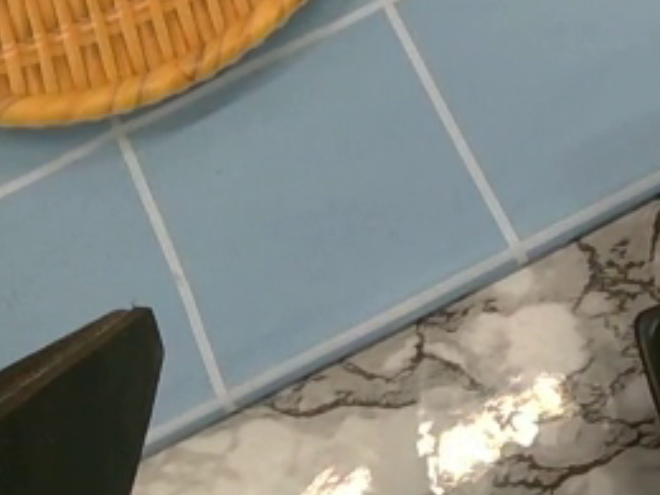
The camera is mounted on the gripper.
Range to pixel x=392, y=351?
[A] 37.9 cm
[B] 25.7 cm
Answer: [B]
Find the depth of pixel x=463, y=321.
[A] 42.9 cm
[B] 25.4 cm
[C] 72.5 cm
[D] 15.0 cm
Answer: [B]
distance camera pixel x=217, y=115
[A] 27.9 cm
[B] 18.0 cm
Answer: [A]
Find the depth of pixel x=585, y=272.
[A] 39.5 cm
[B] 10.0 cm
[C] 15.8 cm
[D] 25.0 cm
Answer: [D]
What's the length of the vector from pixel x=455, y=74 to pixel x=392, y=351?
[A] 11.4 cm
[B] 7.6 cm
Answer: [B]
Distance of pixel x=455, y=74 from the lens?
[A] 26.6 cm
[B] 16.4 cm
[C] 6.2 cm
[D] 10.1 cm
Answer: [A]
